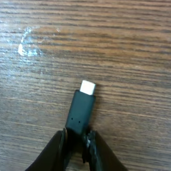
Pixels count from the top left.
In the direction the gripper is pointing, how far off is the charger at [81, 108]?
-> 0.6 cm
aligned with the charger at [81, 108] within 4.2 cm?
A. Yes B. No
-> A
